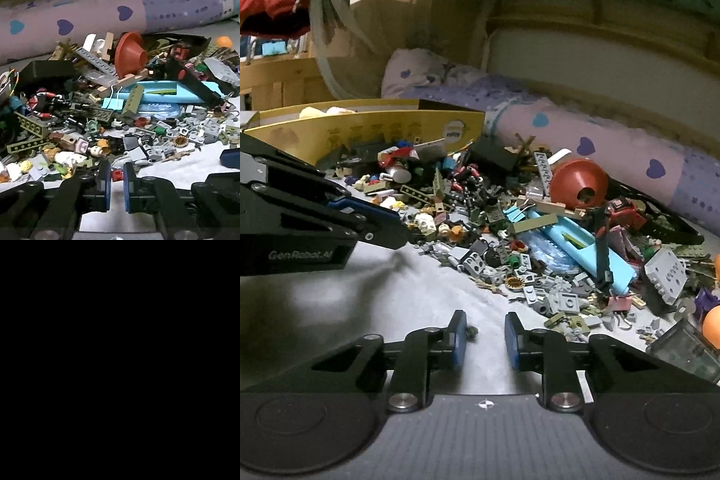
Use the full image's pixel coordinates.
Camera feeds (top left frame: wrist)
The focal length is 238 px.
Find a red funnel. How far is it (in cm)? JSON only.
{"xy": [129, 53], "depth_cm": 31.7}
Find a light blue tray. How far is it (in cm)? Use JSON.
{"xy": [156, 92], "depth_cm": 30.7}
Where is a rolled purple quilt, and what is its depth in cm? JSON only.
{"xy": [102, 16], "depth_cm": 60.4}
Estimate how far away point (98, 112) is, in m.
0.292
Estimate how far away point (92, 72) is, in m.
0.348
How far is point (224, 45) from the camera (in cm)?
44.6
